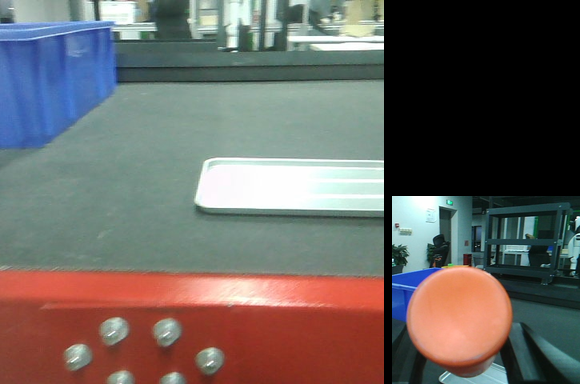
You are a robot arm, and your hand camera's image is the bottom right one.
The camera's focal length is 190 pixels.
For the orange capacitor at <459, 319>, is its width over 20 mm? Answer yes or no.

yes

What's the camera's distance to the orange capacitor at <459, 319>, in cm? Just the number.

8.7

